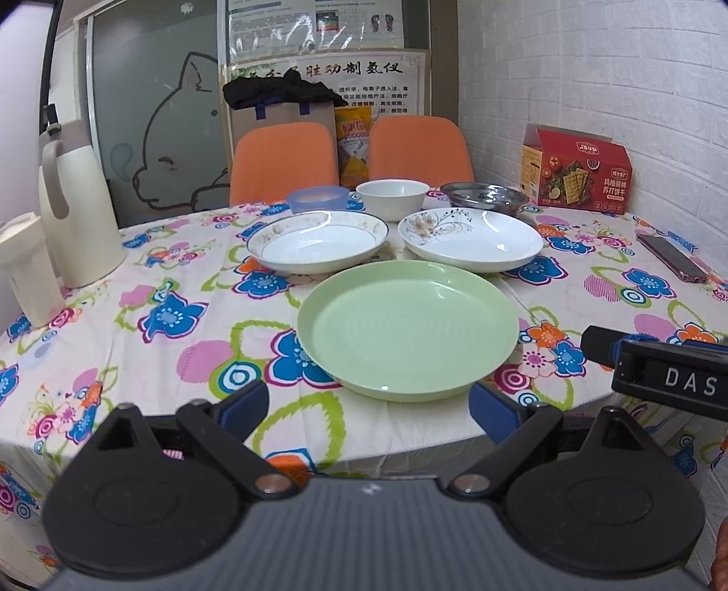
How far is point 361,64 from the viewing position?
1.24 meters

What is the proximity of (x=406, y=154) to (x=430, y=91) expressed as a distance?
1.921ft

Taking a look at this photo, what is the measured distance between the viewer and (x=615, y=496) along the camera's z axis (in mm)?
46

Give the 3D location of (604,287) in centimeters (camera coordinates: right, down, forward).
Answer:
(26.8, -1.7, 33.2)

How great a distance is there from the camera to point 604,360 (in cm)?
14.2

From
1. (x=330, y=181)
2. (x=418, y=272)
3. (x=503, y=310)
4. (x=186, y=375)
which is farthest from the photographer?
(x=330, y=181)

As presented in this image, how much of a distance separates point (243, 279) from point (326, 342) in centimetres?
16.3

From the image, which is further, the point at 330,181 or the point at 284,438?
the point at 330,181

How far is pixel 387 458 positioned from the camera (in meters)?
0.19

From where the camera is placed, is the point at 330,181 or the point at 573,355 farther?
the point at 330,181

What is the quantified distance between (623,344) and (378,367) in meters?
0.17

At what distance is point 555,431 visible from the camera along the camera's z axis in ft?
0.27

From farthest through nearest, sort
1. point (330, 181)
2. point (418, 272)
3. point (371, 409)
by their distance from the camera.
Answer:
point (330, 181) > point (418, 272) > point (371, 409)

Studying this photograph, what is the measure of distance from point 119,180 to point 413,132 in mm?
1500

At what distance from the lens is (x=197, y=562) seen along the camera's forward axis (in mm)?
35

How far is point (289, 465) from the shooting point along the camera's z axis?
0.18 m

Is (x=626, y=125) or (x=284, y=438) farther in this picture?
(x=626, y=125)

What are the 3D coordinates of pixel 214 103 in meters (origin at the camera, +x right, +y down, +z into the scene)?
(-0.751, -0.925, 1.249)

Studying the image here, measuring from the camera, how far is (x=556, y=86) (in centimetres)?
71.4

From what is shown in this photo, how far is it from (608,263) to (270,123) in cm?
125.3

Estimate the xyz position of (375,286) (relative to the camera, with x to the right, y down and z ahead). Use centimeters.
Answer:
(0.0, -1.5, 34.2)

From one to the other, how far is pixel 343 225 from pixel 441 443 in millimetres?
347

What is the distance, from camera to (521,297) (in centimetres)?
32.2
